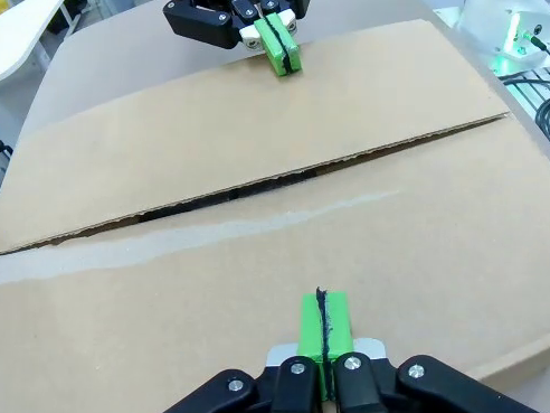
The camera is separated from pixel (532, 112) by 52.2 cm.
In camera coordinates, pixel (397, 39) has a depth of 26.2 cm.
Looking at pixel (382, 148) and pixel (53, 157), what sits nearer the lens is pixel (382, 148).
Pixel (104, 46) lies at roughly 59.0 cm from the camera.
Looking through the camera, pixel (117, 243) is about 20.2 cm away.
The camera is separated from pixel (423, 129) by 20.4 cm.
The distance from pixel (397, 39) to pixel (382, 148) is 11.0 cm.
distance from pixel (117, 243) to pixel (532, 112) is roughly 59.8 cm
